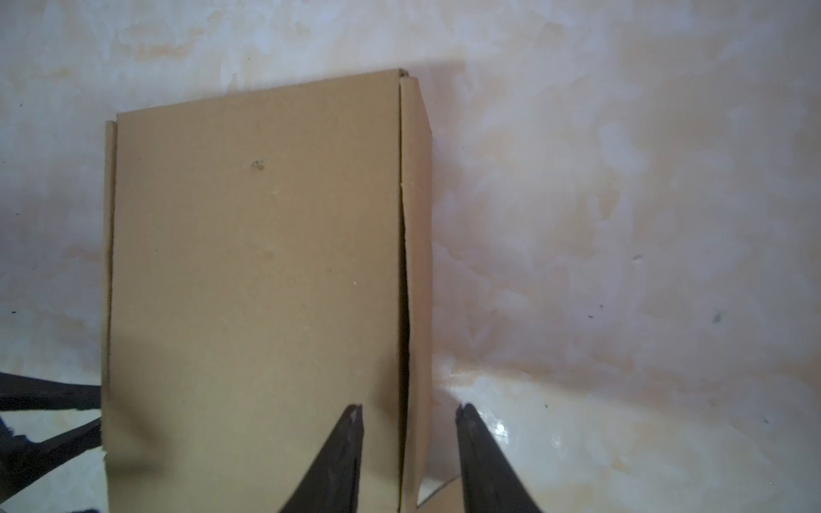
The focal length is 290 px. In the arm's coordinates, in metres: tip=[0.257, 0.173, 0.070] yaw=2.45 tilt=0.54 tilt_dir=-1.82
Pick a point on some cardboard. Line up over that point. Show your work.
Cardboard: pixel (269, 191)
Going straight down, the gripper lands at: (413, 404)
Offset right in the image ≈ -0.059 m
Offset up in the image ≈ 0.076 m
Image right, in the arm's axes = (cos(yaw), sin(yaw)) = (cos(2.45), sin(2.45)) = (-0.770, 0.638)
Image up, in the arm's axes = (-sin(yaw), cos(yaw)) = (-0.638, -0.770)
Move = offset right · image right + offset up · image up = -0.059 · (-0.770, 0.638) + 0.076 · (-0.638, -0.770) = (-0.003, -0.096) m
New position = tip + move = (0.257, 0.173) + (-0.003, -0.096) = (0.254, 0.077) m
Length of the move = √((-0.003)² + (-0.096)²) = 0.096 m
Already lined up (within 0.02 m)? 0.096 ≥ 0.02, so no
